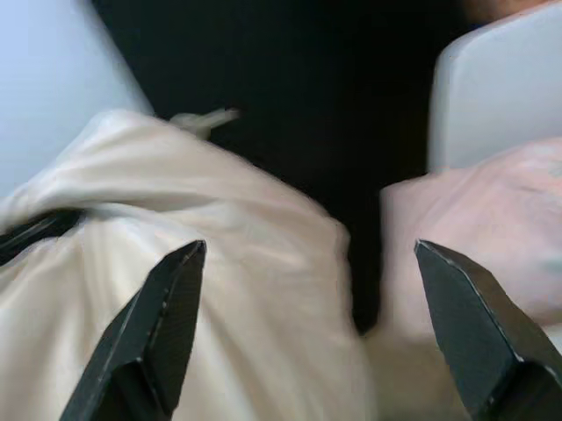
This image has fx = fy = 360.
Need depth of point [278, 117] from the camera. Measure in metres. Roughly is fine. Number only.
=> 0.91
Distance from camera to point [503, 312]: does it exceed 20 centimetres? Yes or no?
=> no
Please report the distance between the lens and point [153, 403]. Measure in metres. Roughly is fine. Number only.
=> 0.08
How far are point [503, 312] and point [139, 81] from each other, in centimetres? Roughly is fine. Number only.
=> 92
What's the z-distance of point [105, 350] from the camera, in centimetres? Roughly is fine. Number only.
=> 7
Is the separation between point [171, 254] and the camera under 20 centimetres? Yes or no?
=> yes
